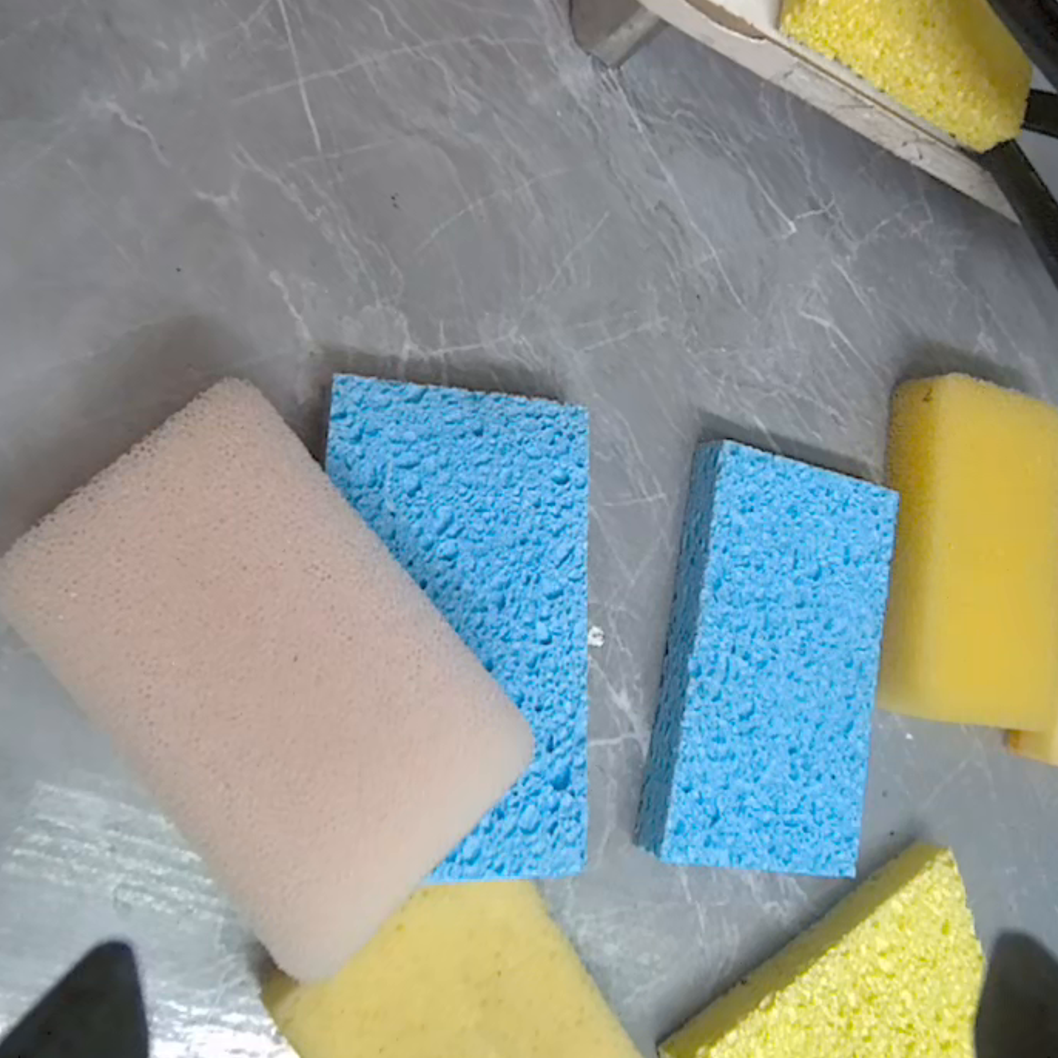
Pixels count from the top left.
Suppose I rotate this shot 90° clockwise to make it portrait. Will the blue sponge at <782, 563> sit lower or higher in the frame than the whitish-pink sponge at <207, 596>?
lower

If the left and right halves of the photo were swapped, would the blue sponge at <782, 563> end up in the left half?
yes

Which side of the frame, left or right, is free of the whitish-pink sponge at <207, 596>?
right

